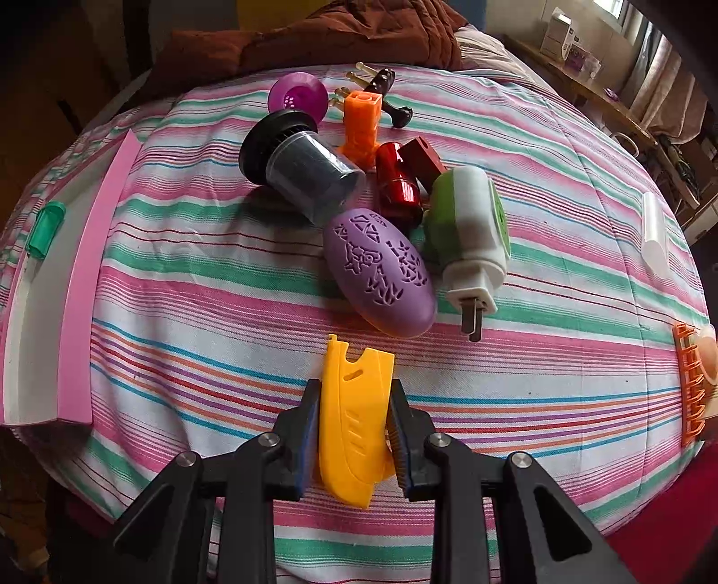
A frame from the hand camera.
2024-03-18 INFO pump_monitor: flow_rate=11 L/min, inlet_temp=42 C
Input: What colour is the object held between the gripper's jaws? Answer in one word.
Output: Yellow
Input: Find the depth of the orange block at (x=361, y=128). Measure in cm. Number only.
Output: 14.6
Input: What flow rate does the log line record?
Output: The log line records a flow rate of 11 L/min.
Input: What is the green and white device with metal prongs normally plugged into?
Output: It is normally plugged into an electrical wall socket.
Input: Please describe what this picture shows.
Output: A black gripper holds a yellow plastic piece above a striped cloth, with a purple egg-shaped object, a clear container with a black lid, a plug-in device and other small items around it.
Input: Which lies at the greater depth: the purple egg-shaped case at (x=382, y=274) or the spot at pixel (x=174, y=280)?
Output: spot at pixel (x=174, y=280)
Input: How far off is the spot at pixel (x=307, y=295) from whoever took this picture (cm)? Number only.
Output: 14.3
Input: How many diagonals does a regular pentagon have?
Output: A regular pentagon has five diagonals.
